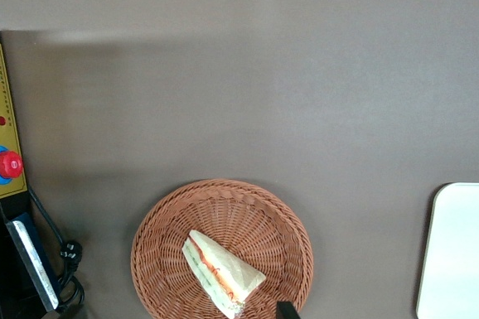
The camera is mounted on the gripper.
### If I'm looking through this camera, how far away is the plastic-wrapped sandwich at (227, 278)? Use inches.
That's 18.3 inches.

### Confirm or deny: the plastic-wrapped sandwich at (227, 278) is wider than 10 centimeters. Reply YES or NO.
NO

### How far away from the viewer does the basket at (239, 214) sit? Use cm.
The depth is 53.6 centimeters.

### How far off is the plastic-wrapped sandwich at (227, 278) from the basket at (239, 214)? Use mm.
~116 millimeters

